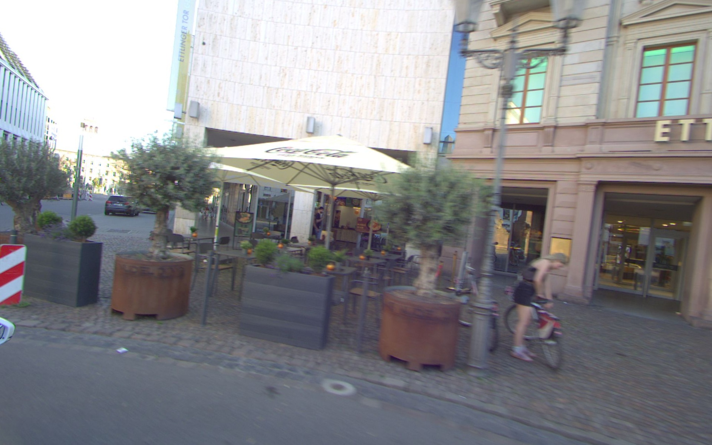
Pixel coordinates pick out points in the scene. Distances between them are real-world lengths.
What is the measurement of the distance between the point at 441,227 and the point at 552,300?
2.37 meters

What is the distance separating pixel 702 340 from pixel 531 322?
5.40m

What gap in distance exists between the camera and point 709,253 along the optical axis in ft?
29.7

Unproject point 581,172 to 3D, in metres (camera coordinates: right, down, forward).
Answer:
(6.35, -1.64, 10.37)

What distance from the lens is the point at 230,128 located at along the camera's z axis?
1400cm

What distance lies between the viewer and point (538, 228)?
15058 millimetres

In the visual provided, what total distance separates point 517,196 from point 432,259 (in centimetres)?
1022

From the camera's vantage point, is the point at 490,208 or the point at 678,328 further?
the point at 678,328

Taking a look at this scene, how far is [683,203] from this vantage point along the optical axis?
1043 centimetres

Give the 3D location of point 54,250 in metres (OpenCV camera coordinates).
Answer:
(-4.16, 0.23, 5.02)

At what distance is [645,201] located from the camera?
10.9m

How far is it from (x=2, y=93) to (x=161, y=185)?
51.4m

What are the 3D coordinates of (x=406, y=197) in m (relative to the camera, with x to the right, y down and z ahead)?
(0.56, -0.38, 4.17)

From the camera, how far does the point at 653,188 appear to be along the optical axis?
972 centimetres

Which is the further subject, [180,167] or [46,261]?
[46,261]

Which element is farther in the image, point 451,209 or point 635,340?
point 635,340

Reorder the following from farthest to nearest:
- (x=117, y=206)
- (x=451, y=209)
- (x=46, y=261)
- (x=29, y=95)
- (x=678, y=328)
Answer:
(x=29, y=95)
(x=117, y=206)
(x=678, y=328)
(x=46, y=261)
(x=451, y=209)

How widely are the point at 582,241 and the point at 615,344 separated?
14.9 ft

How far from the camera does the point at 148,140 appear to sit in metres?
4.64

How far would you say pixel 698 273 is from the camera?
9.16 meters

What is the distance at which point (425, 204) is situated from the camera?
388cm

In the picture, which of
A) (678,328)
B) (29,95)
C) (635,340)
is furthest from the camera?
(29,95)

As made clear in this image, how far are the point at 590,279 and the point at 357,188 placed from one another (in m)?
7.23
